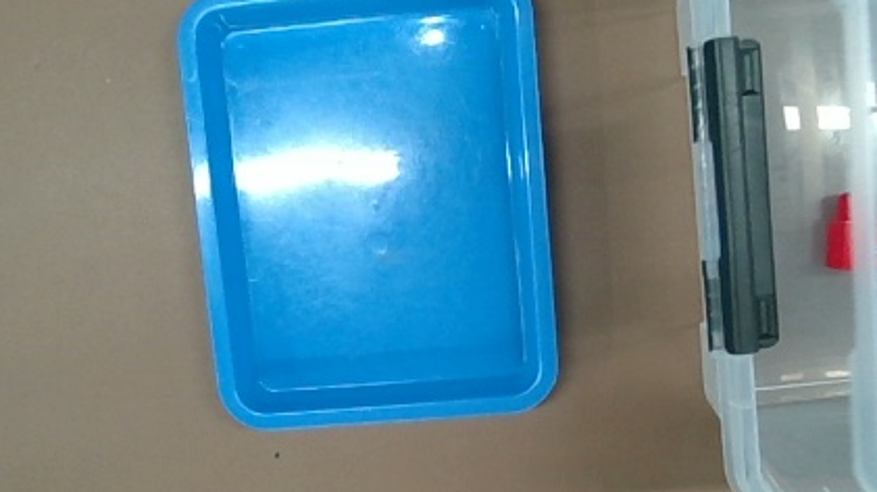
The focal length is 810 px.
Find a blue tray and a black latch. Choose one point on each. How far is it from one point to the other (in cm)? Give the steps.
Blue tray: at (367, 109), depth ≈ 62.5 cm
Black latch: at (742, 297), depth ≈ 46.3 cm
Offset in the image plane ≈ 28.0 cm
Depth offset = 62.5 − 46.3 = 16.2 cm
Straight-line distance = √(offset in the image plane² + depth offset²) = √(28.0² + 16.2²) = 32.3 cm
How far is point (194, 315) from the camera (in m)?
0.649
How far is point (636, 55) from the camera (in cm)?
61.6
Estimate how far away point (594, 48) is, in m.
0.616
